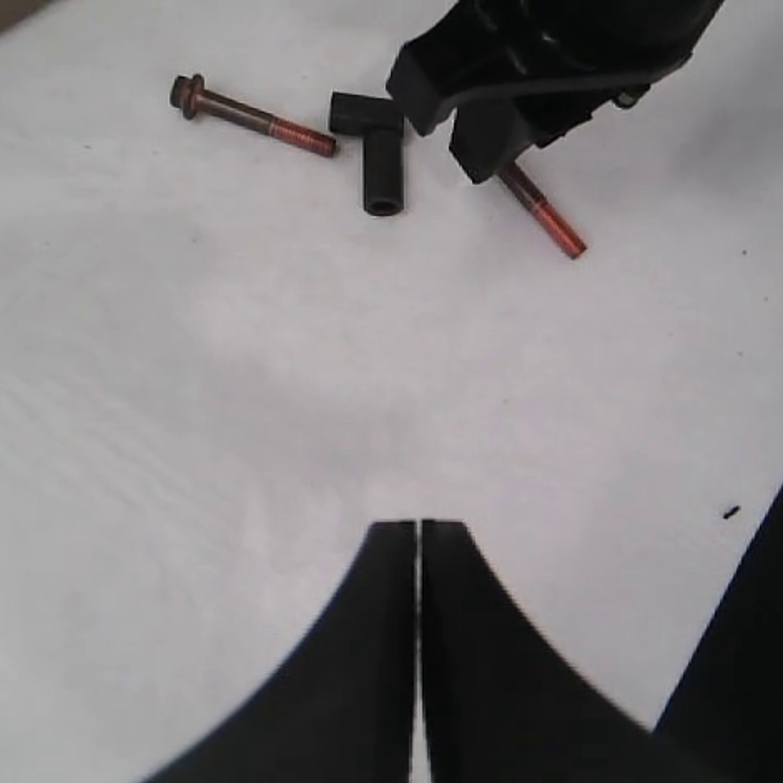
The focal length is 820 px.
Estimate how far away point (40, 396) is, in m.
0.33
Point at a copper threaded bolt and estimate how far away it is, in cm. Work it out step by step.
Location: (188, 95)
Edges: (174, 88), (315, 154)
Size in pixels = √((315 - 174)² + (154 - 88)²) = 156 px
Actual size ≈ 6.7 cm
Depth = focal length · actual size / size in pixels = 820 · 6.7 / 156 = 35.2 cm
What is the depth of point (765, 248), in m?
0.38
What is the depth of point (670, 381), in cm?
35.6
